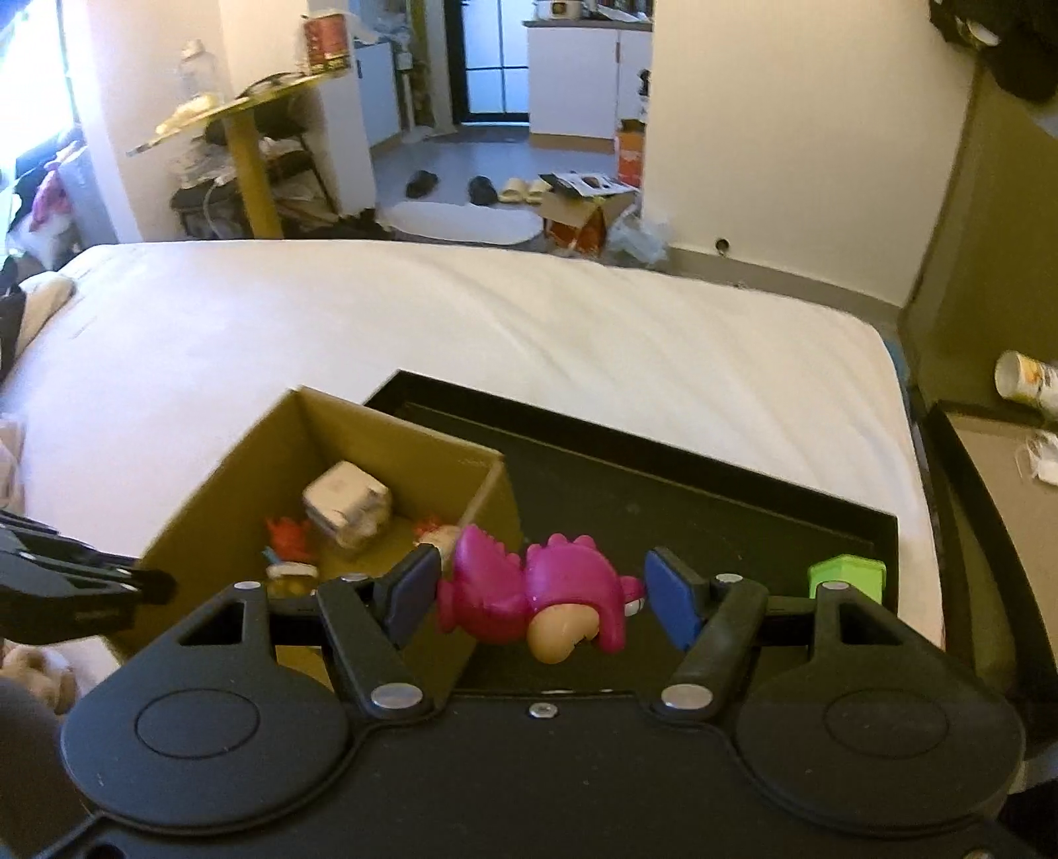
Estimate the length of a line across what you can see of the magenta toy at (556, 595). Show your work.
Actual size ~ 4.8 cm
Edge pixels: (454, 564), (625, 617)
Apparent size = sqrt((625 - 454)**2 + (617 - 564)**2) = 179 px
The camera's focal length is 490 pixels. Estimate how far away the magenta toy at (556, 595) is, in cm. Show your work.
Depth = focal length * actual size / apparent size = 490 * 4.8 / 179 = 13.1 cm
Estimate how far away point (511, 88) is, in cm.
254.2
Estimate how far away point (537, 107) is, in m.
2.21
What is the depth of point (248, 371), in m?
0.46
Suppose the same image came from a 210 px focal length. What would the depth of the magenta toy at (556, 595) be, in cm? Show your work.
Depth = focal length * actual size / apparent size = 210 * 4.8 / 179 = 5.6 cm
